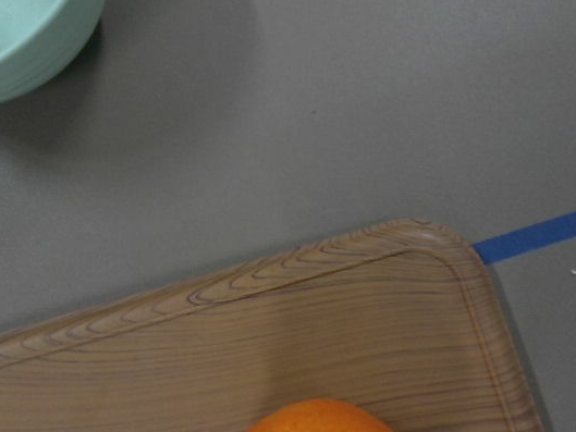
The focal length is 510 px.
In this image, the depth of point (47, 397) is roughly 0.20 m.
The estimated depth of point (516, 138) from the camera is 0.22 m.
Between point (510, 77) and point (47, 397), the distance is 0.24 m.
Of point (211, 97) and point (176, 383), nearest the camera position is point (176, 383).
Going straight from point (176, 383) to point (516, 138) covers 0.17 m.
